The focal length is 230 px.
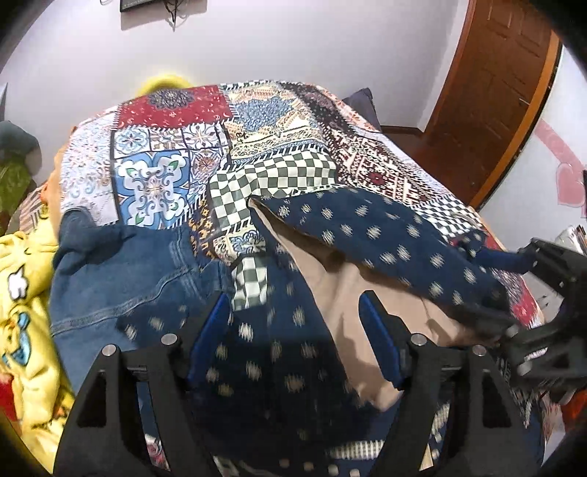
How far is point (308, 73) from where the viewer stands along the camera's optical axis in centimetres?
103.4

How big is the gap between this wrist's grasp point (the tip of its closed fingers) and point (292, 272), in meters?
0.027

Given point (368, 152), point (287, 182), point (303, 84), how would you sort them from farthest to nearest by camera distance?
point (303, 84), point (368, 152), point (287, 182)

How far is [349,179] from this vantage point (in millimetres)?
355

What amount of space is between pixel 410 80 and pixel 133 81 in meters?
1.836

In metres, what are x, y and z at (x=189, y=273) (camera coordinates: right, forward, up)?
(-0.121, 0.238, -0.042)

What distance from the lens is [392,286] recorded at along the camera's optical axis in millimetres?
162

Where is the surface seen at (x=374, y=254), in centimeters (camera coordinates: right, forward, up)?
(6.1, 16.2, -1.3)

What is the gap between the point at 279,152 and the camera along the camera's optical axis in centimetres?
31.7

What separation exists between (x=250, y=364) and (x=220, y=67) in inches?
47.07

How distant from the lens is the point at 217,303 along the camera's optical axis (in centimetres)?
9.6

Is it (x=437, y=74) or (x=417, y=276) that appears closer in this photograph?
(x=417, y=276)

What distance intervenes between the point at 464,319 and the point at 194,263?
0.906ft

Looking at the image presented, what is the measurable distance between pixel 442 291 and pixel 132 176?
0.387 m

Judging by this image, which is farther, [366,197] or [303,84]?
[303,84]

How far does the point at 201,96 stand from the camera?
1.266 feet

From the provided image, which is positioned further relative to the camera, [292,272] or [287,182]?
[287,182]

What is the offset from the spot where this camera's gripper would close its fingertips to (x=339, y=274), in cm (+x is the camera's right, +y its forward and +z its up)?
(3.7, 4.9, 0.4)

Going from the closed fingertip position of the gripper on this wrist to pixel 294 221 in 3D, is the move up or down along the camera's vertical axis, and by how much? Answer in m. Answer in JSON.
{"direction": "up", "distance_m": 0.048}

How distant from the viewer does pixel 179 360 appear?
61 millimetres

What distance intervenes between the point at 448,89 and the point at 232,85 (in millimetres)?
1894

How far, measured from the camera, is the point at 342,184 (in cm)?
33.8

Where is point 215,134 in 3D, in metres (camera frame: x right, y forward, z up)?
(-0.138, 0.352, 0.180)

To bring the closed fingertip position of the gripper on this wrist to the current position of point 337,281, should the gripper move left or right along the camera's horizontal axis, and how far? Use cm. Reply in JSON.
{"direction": "right", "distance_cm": 3.6}

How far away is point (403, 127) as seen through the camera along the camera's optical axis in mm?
1700

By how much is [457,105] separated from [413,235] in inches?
78.57

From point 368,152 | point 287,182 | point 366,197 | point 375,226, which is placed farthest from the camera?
point 368,152
